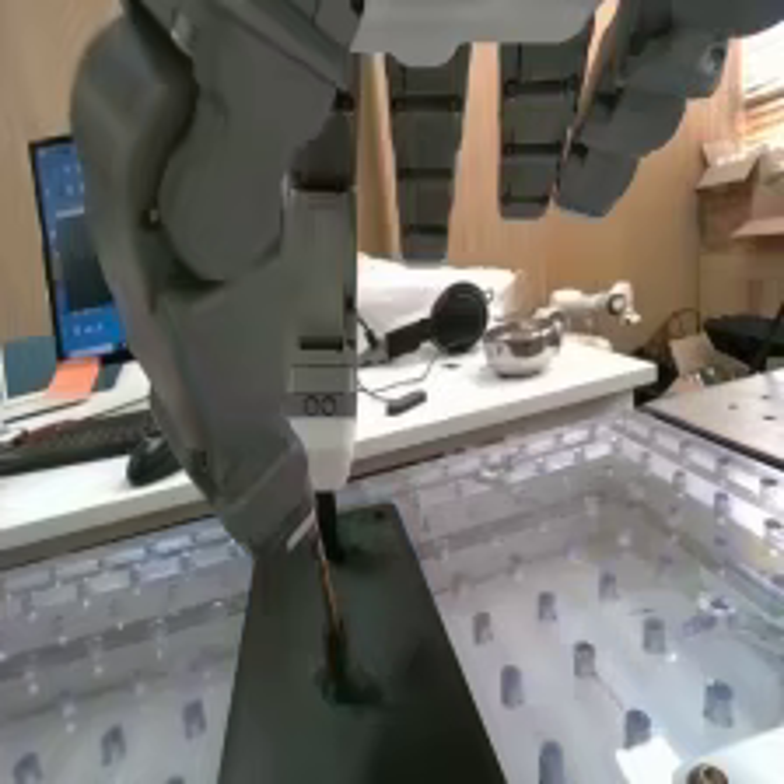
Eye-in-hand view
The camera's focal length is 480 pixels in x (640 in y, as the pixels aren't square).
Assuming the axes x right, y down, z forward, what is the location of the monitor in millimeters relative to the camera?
(-571, -102, 873)
